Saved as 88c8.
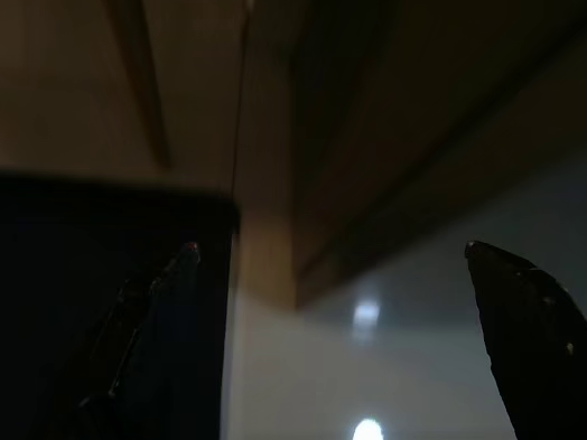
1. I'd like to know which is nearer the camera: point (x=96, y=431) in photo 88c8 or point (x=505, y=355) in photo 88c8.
point (x=96, y=431) in photo 88c8
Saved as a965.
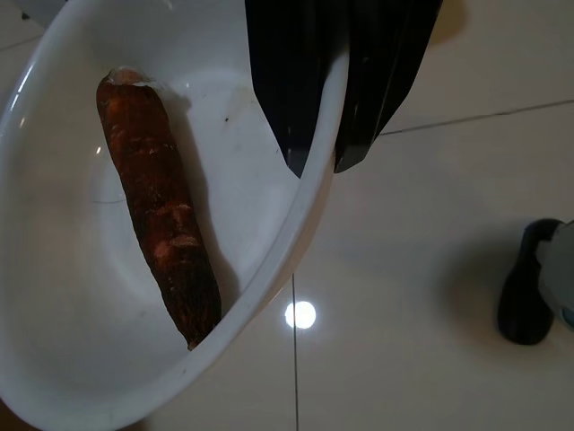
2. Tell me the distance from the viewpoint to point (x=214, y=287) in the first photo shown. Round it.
about 73 centimeters
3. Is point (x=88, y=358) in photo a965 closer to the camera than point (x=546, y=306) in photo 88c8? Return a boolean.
false
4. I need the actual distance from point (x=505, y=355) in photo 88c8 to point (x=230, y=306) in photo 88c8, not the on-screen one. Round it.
about 67 centimeters
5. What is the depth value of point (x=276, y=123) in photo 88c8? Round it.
about 85 centimeters
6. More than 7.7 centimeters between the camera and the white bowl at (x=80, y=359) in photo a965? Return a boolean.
true
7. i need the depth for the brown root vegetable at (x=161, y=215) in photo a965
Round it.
about 12 centimeters
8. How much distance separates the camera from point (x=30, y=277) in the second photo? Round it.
about 15 centimeters
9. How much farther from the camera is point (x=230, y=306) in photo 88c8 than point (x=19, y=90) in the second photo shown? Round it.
58 centimeters
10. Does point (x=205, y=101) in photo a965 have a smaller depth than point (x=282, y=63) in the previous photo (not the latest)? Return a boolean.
true
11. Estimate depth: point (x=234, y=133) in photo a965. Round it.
about 13 centimeters
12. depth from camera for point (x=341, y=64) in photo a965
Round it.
about 6 centimeters
